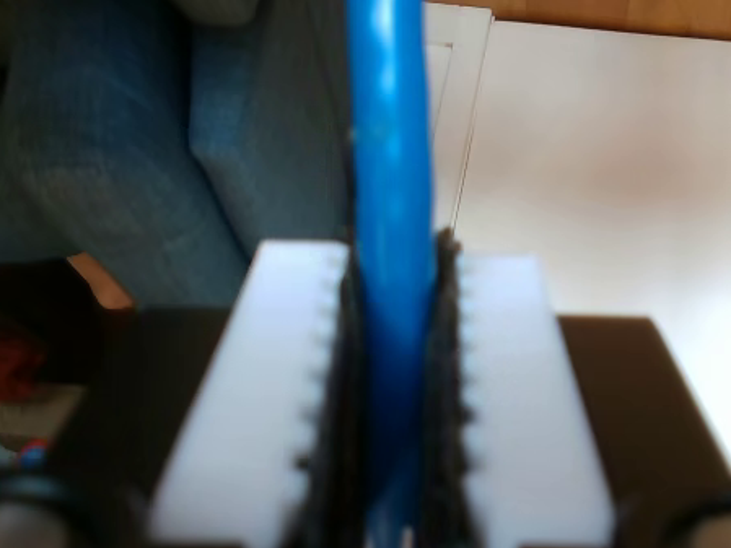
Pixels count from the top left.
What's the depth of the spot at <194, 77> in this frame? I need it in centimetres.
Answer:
It's 117.1 centimetres away.
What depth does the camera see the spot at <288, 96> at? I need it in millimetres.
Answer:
About 1325 millimetres.
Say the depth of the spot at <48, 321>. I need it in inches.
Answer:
107.8 inches.
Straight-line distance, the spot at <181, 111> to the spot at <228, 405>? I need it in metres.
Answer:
That's roughly 1.088 metres.
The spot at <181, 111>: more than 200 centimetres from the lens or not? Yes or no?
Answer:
no
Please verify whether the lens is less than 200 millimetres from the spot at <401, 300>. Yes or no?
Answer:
yes
